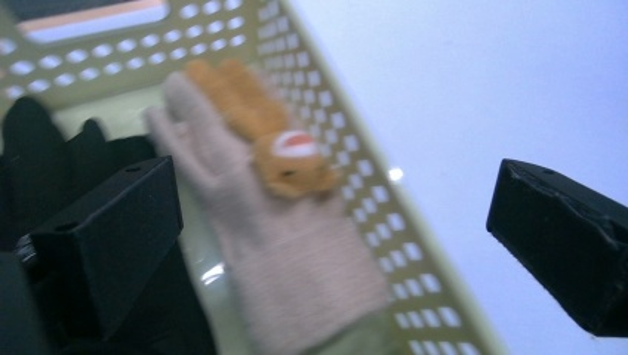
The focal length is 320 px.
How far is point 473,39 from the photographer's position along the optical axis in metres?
0.322

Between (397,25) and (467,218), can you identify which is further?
(397,25)

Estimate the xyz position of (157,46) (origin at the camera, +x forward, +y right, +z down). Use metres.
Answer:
(0.216, -0.106, -0.089)

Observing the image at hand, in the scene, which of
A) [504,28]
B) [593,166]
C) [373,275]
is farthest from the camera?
[504,28]

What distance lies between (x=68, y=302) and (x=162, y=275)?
0.443 ft

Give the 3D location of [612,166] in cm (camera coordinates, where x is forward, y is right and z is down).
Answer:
(27.6, 25.8, -1.0)

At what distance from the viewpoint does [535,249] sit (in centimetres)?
7.5

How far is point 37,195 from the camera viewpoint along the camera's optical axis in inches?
7.32

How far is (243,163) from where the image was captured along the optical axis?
0.192 metres

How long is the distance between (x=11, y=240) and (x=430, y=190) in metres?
0.263

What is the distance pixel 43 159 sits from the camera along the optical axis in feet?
0.639

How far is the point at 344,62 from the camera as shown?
0.282 metres

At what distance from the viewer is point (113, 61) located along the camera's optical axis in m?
0.211

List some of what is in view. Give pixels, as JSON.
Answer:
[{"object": "basket", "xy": [415, 272]}]

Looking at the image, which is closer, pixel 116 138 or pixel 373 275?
pixel 373 275

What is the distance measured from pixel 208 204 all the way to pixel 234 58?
11.8 centimetres

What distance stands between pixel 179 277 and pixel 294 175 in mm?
89

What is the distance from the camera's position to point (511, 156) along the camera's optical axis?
266mm
